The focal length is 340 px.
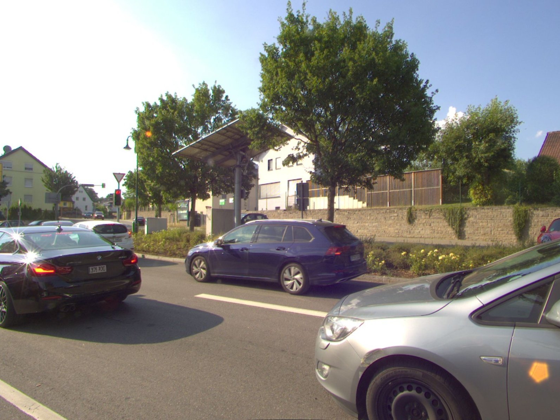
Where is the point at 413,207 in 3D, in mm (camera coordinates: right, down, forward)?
(9209, -186, 23493)

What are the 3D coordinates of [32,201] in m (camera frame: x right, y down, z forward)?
(-43.26, -1.41, 60.96)

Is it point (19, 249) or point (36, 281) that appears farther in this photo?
point (19, 249)

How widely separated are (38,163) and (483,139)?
225 ft

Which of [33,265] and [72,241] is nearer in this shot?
[33,265]

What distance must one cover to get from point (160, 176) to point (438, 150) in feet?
56.0

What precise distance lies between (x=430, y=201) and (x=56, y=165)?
2206 inches

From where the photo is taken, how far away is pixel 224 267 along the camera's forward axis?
7840 millimetres

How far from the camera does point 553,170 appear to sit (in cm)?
1849

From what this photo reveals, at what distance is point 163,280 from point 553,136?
142ft

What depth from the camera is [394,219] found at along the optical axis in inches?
952

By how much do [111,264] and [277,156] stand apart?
37449mm

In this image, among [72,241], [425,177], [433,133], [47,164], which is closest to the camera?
[72,241]

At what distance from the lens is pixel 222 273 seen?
789 cm

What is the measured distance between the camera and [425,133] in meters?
9.23

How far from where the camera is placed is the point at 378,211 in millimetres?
25223

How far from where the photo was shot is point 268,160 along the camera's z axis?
142ft

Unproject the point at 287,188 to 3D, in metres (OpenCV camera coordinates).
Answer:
(0.91, -2.45, 40.35)

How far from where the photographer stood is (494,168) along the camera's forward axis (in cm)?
2040

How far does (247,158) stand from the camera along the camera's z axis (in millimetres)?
17212

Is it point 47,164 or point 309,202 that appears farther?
point 47,164

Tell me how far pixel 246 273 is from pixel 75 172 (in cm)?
6055

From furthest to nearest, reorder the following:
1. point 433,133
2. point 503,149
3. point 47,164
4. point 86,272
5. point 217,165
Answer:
point 47,164
point 503,149
point 217,165
point 433,133
point 86,272
